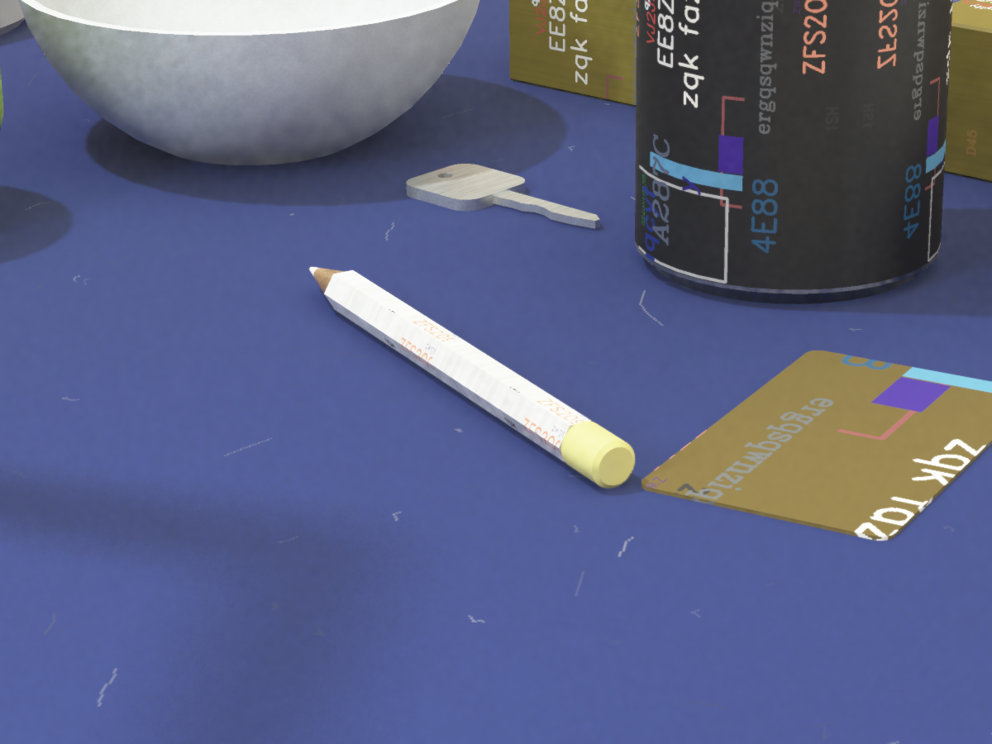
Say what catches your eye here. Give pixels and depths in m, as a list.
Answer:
- card (837, 445): 0.581 m
- key (488, 192): 0.734 m

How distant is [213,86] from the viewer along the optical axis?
2.389ft

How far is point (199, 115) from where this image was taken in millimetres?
738

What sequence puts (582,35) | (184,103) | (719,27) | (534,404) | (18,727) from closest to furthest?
(18,727), (534,404), (719,27), (184,103), (582,35)

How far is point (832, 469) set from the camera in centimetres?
57.0

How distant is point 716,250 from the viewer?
65.9cm

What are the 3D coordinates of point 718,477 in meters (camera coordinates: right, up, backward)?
(0.045, -0.021, -0.566)

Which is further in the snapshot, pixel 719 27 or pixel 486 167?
pixel 486 167

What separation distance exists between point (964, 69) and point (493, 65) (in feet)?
0.564

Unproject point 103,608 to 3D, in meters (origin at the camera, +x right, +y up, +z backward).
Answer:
(-0.072, -0.043, -0.516)

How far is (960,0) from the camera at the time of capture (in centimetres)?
76.2

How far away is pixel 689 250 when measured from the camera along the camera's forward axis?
2.177ft

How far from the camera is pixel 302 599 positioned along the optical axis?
51.8cm

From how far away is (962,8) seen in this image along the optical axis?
2.472ft

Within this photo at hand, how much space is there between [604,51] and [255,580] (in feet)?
1.077

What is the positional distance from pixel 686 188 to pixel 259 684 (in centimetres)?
21.4

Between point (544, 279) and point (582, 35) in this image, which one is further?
point (582, 35)

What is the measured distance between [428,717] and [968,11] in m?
0.343
